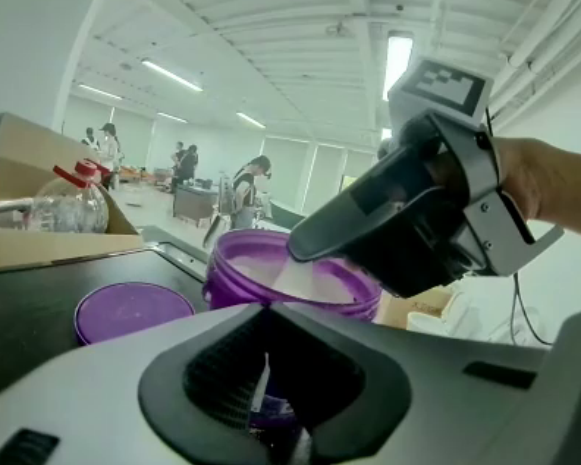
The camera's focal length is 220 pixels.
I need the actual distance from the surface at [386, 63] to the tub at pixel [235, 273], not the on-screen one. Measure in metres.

It comes to 2.153 metres.

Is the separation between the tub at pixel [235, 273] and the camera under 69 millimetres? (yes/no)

No.

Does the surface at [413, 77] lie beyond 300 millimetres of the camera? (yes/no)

No.

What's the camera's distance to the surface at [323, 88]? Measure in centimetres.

About 302.1 centimetres from the camera.

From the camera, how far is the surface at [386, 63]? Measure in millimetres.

Around 1502 millimetres.

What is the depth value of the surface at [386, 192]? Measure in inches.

5.2 inches.

